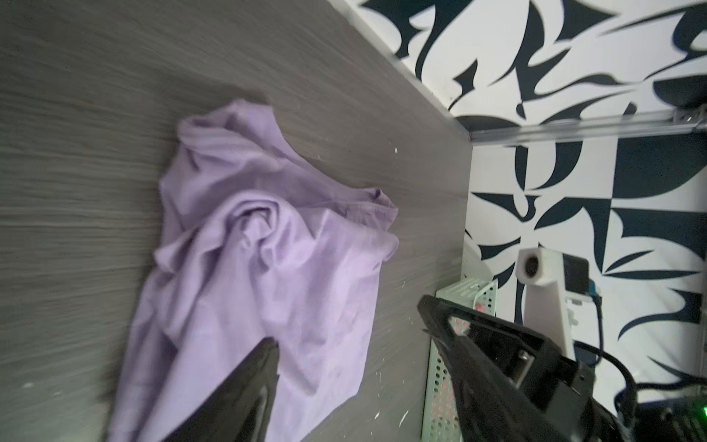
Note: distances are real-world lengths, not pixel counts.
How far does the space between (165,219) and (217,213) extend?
0.151 ft

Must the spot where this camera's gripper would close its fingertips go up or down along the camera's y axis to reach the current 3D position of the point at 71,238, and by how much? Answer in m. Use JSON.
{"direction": "up", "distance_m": 0.038}

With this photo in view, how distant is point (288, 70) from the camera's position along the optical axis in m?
0.225

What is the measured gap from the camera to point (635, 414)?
174mm

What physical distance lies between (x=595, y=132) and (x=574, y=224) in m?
0.201

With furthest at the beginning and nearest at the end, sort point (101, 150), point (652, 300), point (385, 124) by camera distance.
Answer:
point (652, 300) → point (385, 124) → point (101, 150)

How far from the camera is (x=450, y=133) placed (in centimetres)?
54.8

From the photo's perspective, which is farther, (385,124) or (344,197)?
(385,124)

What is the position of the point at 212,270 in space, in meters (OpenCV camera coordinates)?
(-0.089, 0.032, 0.147)

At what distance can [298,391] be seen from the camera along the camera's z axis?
0.191 m

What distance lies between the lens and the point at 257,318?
6.68 inches

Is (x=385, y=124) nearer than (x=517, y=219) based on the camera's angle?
Yes

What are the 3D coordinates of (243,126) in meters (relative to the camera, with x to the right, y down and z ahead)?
(-0.090, -0.061, 0.188)

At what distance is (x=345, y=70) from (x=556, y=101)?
0.481 meters

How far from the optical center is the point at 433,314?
0.662 ft

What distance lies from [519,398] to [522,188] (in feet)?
2.335

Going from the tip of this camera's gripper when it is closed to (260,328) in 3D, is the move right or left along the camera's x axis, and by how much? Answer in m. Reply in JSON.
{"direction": "left", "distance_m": 0.069}

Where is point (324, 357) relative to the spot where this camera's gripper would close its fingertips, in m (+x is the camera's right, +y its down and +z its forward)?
(-0.030, 0.064, 0.114)

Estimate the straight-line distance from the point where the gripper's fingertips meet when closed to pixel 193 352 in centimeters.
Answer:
10.9

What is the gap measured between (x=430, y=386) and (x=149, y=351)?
1.773 feet

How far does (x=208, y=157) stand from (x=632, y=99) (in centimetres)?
71.1

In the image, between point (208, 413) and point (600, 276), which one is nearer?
point (208, 413)

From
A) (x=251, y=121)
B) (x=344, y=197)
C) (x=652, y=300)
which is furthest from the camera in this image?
(x=652, y=300)

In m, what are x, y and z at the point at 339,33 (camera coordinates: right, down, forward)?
(-0.024, -0.183, 0.269)

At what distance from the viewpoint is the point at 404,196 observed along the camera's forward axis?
40.8 cm

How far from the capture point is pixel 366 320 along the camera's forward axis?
304 millimetres

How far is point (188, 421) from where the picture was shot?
0.193 ft
